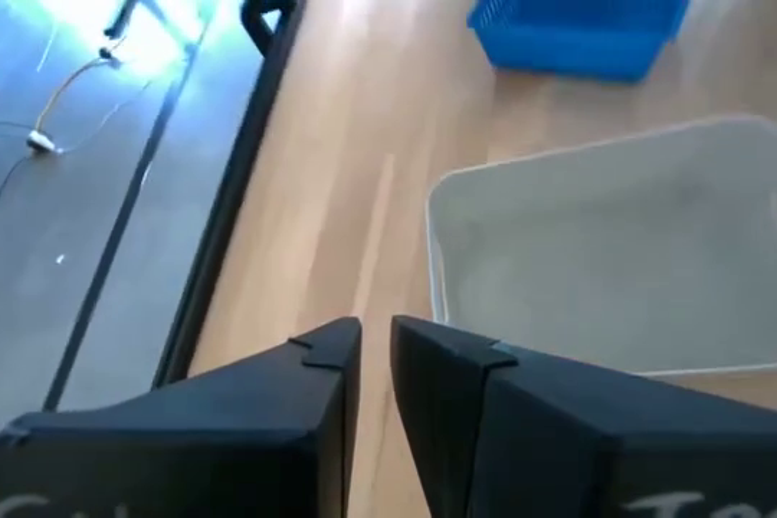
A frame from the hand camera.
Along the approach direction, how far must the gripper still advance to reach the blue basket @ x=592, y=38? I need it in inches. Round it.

12 in

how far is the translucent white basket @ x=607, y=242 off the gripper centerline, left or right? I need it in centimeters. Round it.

right by 20 cm

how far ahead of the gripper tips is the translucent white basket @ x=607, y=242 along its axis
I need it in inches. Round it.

9 in

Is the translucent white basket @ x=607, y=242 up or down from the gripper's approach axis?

down

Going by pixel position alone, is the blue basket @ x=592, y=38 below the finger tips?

no

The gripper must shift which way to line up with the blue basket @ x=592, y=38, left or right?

right

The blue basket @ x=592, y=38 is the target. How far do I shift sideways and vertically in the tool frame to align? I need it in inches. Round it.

right by 8 in, then up by 4 in

